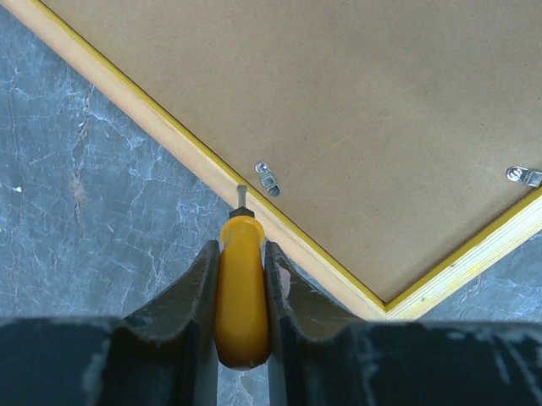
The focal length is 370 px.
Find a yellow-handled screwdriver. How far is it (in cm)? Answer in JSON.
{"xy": [246, 241], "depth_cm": 12.9}
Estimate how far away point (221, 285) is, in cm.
10.1
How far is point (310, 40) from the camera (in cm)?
19.7
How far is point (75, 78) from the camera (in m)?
0.25
